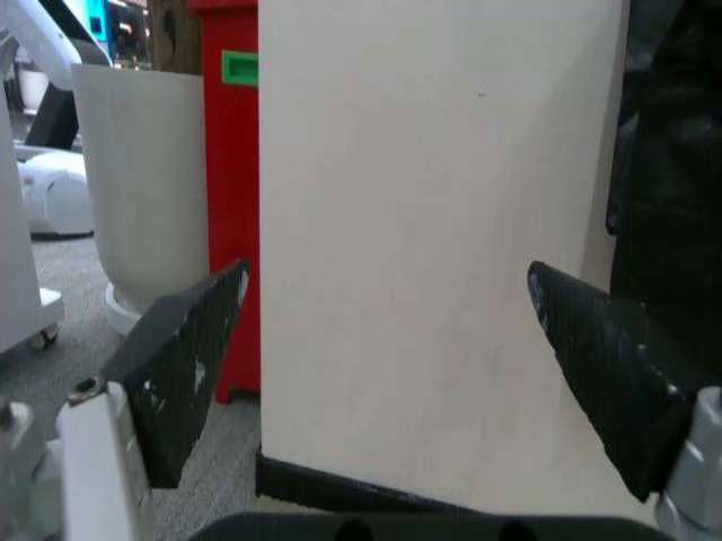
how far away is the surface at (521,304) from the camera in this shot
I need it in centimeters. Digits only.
45.9
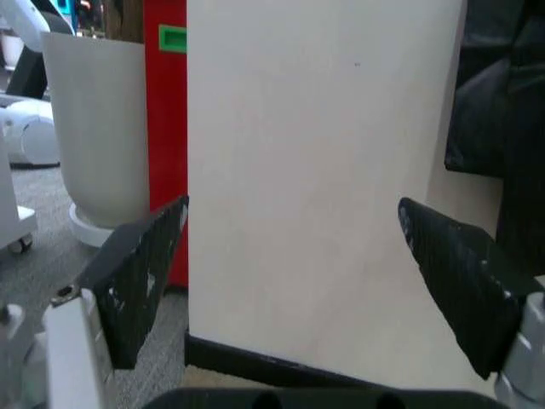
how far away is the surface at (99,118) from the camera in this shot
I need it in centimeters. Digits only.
74.0
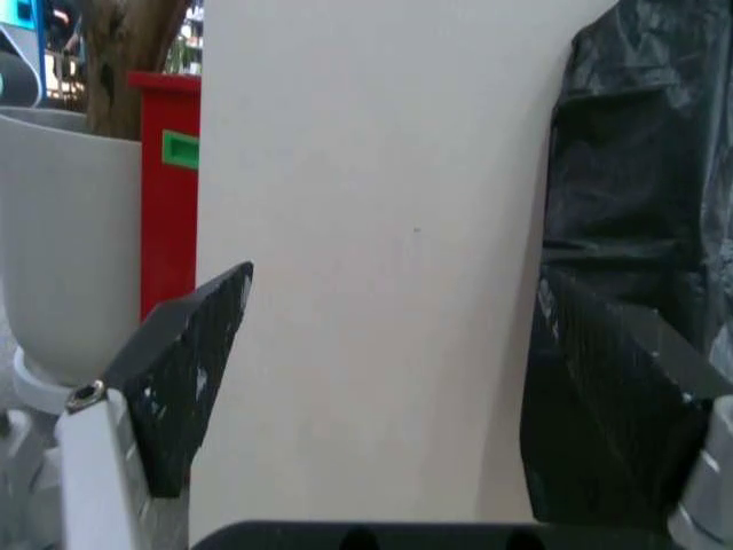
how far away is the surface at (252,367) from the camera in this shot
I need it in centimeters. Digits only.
50.2
